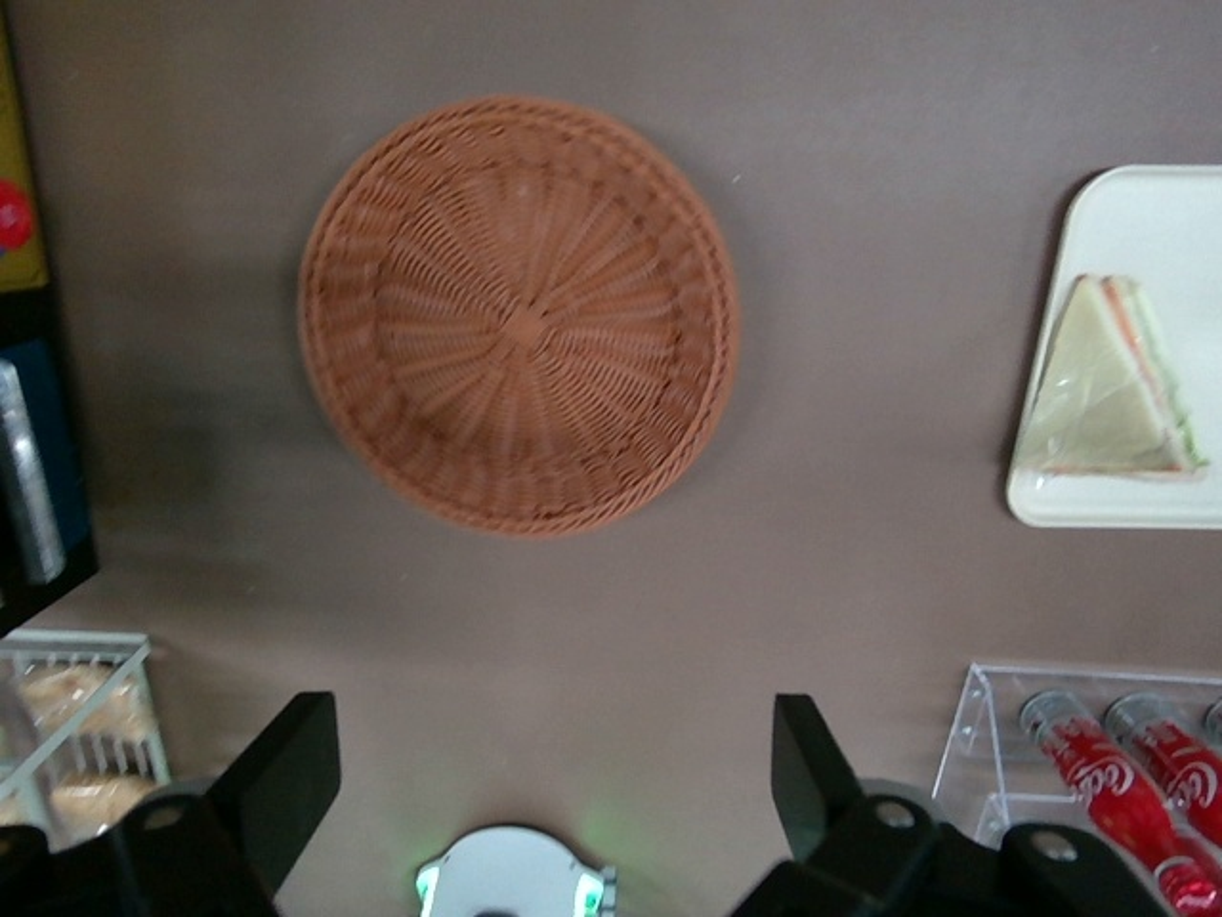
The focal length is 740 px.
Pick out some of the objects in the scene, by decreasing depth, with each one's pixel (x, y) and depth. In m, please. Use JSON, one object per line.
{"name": "clear plastic bin", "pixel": [990, 778], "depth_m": 0.696}
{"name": "white wire basket", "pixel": [81, 744], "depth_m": 0.685}
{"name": "packaged bread", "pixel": [86, 805], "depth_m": 0.684}
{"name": "packaged bread", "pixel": [52, 696], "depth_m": 0.640}
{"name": "red cola bottle", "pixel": [1148, 726], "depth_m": 0.631}
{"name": "red cola bottle", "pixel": [1121, 801], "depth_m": 0.553}
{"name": "round wicker basket", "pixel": [520, 314], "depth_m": 0.532}
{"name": "wrapped triangle sandwich", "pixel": [1108, 402], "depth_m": 0.530}
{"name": "white tray", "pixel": [1158, 226], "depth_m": 0.512}

